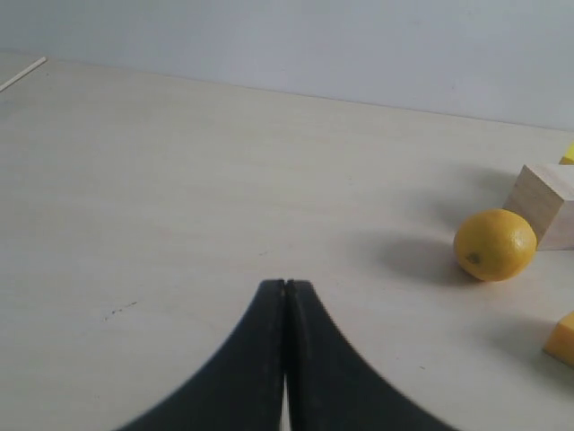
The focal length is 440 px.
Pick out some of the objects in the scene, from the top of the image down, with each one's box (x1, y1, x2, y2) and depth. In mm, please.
yellow block: [560, 145, 574, 164]; 472 mm
wooden block: [503, 164, 574, 251]; 420 mm
orange fruit: [454, 209, 537, 281]; 355 mm
yellow block: [544, 312, 574, 366]; 325 mm

